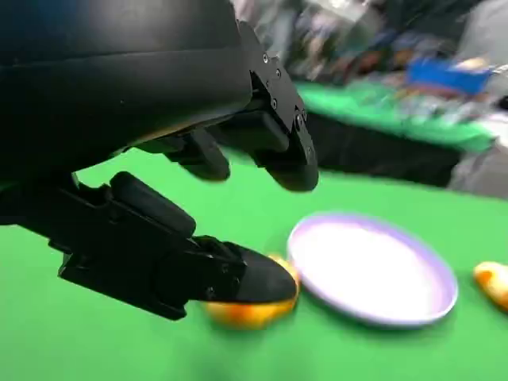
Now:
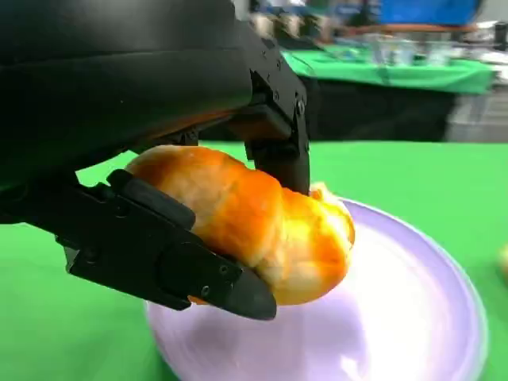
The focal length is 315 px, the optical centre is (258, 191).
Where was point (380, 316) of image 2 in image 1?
[406, 287]
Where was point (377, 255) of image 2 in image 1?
[403, 258]
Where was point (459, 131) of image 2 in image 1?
[460, 180]
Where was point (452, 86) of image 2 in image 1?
[458, 145]
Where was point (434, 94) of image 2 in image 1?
[443, 148]
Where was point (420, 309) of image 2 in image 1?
[427, 286]
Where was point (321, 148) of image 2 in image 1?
[358, 184]
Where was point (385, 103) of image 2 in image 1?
[402, 150]
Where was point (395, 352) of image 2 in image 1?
[414, 302]
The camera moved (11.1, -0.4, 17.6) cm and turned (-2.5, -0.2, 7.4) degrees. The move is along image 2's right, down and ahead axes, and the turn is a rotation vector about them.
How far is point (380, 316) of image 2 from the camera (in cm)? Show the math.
Match in image 1: (406, 287)
Lens distortion: small
Corrected for the turn = (406, 287) rotated by (2.5, 0.2, -7.4) degrees = (416, 253)
Disparity in y = 253 − 316 = -63 px
Pixels from centre = 253 − 191 = 62 px
Depth = (focal length × move down − pixels from centre × move ahead) ÷ disparity = (315 × (-0.4) − 62 × 17.6) ÷ (-63) = (-126 − 1091.2) ÷ (-63) = -1217.2 ÷ (-63) = 19.3 cm
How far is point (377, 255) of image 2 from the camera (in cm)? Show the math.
Match in image 1: (403, 258)
Lens distortion: small
Corrected for the turn = (403, 258) rotated by (2.5, 0.2, -7.4) degrees = (410, 225)
Disparity in x = 410 − 377 = 33 px
Pixels from centre = 410 − 258 = 152 px
Depth = (focal length × move right − pixels from centre × move ahead) ÷ disparity = (315 × 11.1 − 152 × 17.6) ÷ 33 = (3496.5 − 2675.2) ÷ 33 = 821.3 ÷ 33 = 24.9 cm
